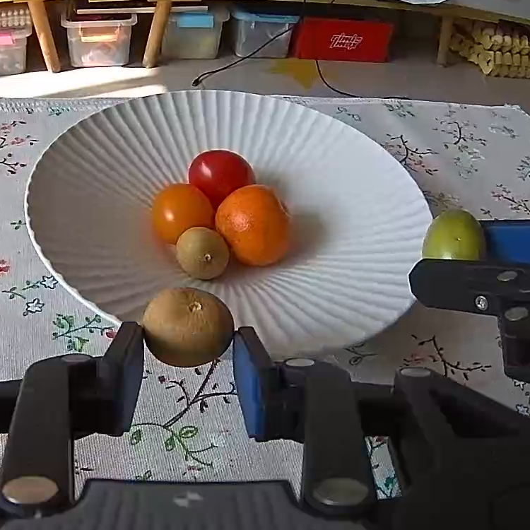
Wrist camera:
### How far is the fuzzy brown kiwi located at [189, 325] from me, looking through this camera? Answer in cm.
14.5

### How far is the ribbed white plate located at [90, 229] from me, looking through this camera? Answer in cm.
25.4

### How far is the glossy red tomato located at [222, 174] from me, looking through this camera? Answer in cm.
27.6

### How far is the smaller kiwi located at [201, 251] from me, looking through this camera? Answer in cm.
24.4

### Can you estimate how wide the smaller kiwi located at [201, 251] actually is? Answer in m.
0.027

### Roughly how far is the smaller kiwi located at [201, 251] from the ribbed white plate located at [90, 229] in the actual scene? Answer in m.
0.055

